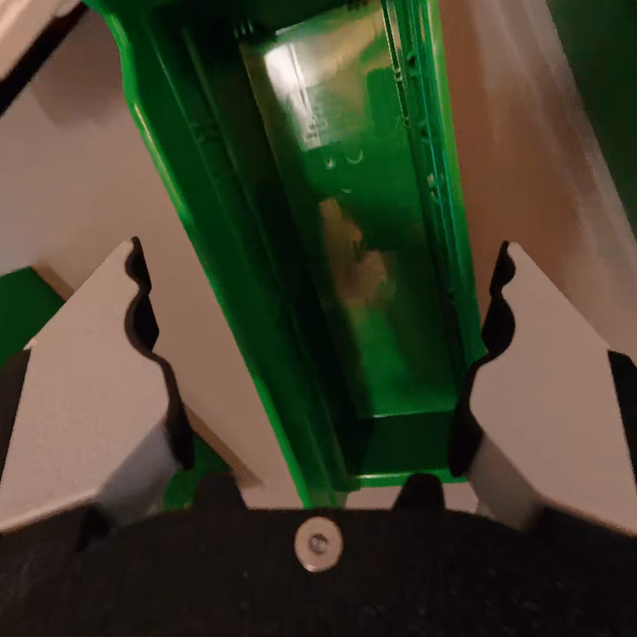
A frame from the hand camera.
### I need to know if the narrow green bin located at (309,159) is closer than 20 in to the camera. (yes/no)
Yes.

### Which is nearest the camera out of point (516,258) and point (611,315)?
Point (516,258), it seems.

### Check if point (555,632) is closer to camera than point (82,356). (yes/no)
Yes.

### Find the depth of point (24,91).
About 9.9 in.

